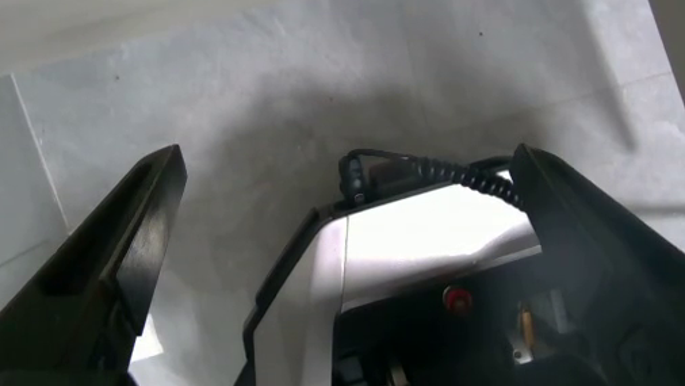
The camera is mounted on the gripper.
1. Which is closer to where the photo was taken from, the point at (427,190) or the point at (301,169)?
Looks like the point at (427,190).
2. closer one? the point at (370,267) / the point at (372,57)
The point at (370,267), by the look of it.
3. Are the camera and the point at (359,224) separated by more than 71 centimeters?
Nope.
4. Could you work out the distance between the point at (372,57) and the point at (427,190)? In cm, please. No need to be exact.
About 29 centimeters.
5. what is distance of the point at (111,164) to the camera
In cm, please. No need to be exact.
It's about 62 centimeters away.
6. What depth does the camera see the point at (433,213) at? In cm, please. No need to be exact.
Its depth is about 45 centimeters.
7. Distance of the point at (111,164) relative to the point at (370,267)? In cm, please. No need to be exact.
Around 42 centimeters, point to point.
8. Find the distance between the point at (433,213) and the point at (359,224). In cm, please. No need to be exact.
Around 8 centimeters.
